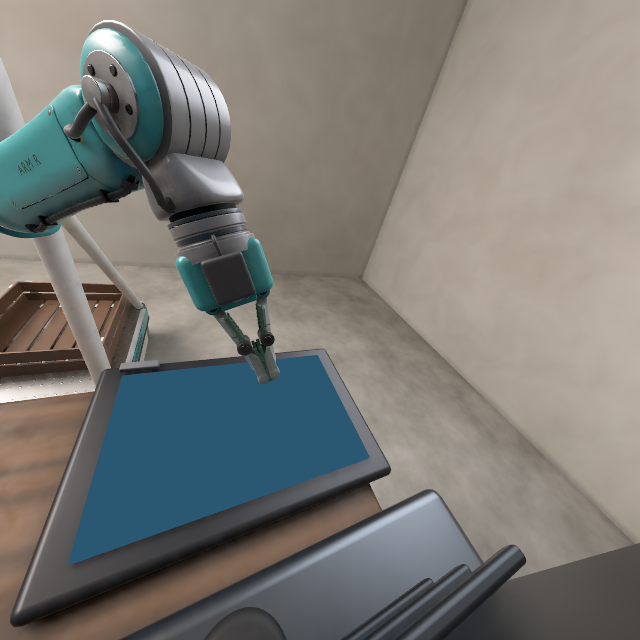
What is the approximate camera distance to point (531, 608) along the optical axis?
125 millimetres

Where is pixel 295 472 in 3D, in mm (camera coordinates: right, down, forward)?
(-31, 194, 301)

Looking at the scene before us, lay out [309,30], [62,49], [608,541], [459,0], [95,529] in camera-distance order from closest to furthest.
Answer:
[95,529], [608,541], [62,49], [309,30], [459,0]

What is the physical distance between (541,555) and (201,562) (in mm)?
1625

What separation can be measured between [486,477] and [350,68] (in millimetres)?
2984

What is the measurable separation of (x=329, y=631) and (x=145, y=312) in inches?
64.07

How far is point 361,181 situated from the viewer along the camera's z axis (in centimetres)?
243.7

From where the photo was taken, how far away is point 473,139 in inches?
73.81

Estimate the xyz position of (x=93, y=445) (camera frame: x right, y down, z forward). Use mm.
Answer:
(-263, 146, 276)

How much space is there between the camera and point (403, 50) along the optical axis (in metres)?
1.92

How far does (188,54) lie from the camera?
1530 millimetres

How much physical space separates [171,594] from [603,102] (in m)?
2.42

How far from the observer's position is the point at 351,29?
173.8 cm

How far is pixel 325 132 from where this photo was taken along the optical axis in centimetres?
206.4

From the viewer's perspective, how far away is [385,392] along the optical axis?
5.406 ft

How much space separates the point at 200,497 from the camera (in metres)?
0.26

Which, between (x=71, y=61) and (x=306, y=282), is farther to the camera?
(x=306, y=282)

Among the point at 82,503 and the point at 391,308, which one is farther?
the point at 391,308

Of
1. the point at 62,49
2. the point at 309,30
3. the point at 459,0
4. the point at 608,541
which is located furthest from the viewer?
the point at 459,0

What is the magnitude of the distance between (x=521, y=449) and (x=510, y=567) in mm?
2000

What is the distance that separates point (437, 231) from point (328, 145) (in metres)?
1.26

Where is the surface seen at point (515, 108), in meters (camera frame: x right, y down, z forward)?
(1.335, -1.444, 1.622)
